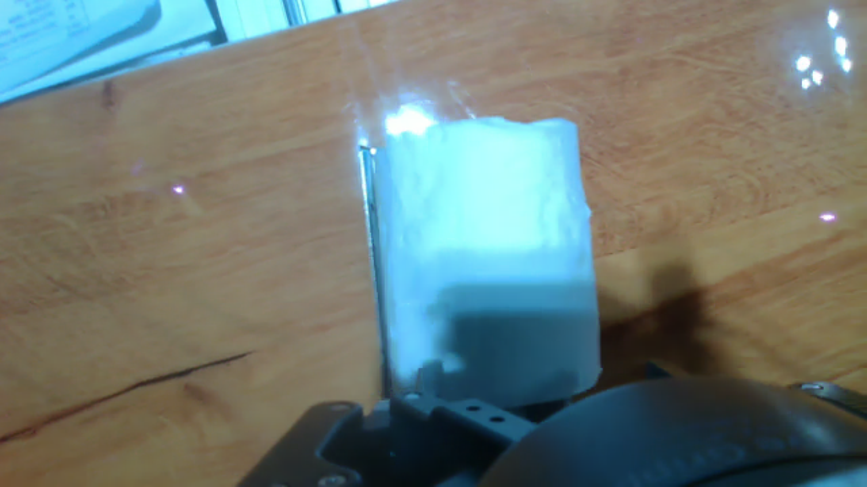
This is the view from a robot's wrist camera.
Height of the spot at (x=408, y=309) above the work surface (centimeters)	10
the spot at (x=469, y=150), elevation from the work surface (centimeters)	11
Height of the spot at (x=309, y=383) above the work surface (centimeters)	0
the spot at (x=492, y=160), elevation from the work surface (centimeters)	11
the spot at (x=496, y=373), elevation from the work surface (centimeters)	11
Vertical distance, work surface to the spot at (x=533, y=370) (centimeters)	11
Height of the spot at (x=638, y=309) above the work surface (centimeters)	0
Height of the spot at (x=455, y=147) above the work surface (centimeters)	11
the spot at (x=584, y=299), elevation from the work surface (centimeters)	10
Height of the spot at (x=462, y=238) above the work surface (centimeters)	11
